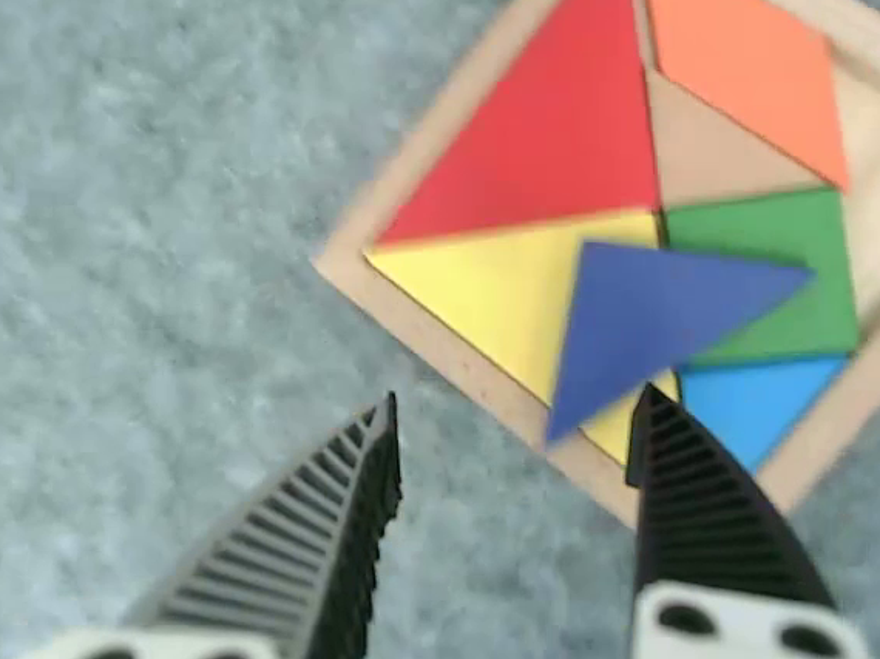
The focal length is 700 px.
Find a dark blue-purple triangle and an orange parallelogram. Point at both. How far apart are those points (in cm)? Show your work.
Dark blue-purple triangle: pixel (658, 312), depth ~ 15.3 cm
Orange parallelogram: pixel (743, 50), depth ~ 15.5 cm
Gap across the image ~ 6.1 cm
Depth gap = 15.5 - 15.3 = 0.2 cm
Total distance = sqrt(gap across the image**2 + depth gap**2) = sqrt(6.1**2 + 0.2**2) = 6.1 cm
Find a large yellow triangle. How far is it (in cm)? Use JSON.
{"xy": [480, 289], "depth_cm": 16.6}
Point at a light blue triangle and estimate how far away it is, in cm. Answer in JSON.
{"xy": [751, 397], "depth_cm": 15.3}
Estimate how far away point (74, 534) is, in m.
0.194
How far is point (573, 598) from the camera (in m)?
0.167
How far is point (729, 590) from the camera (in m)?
0.079
